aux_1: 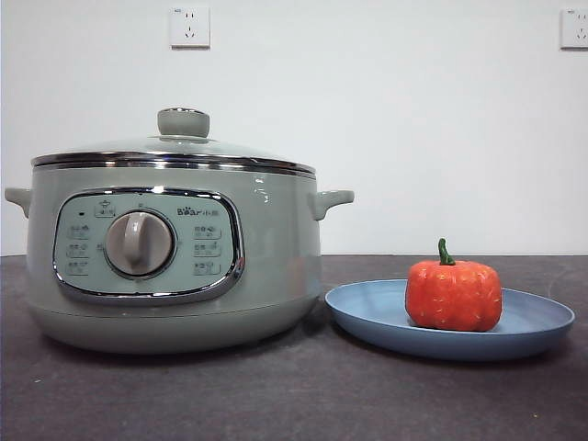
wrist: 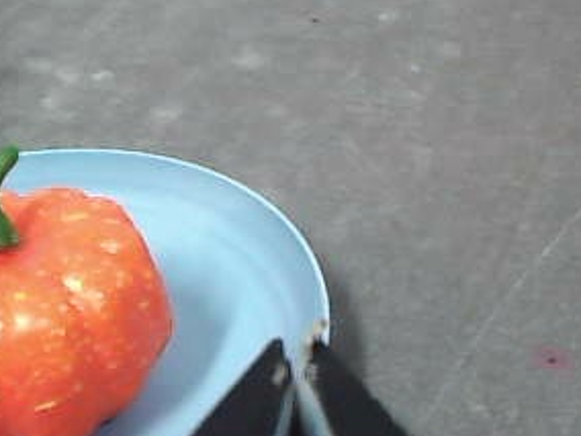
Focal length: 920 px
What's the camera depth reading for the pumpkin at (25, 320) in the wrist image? 24.0 centimetres.
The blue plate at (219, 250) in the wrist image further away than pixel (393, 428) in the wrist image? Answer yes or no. Yes.
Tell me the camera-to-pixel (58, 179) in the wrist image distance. 35.6 centimetres.
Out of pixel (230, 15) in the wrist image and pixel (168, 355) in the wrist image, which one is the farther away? Pixel (230, 15) in the wrist image.
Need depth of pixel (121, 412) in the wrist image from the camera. 28.0 centimetres.
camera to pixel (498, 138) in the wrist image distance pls 39.7 centimetres.
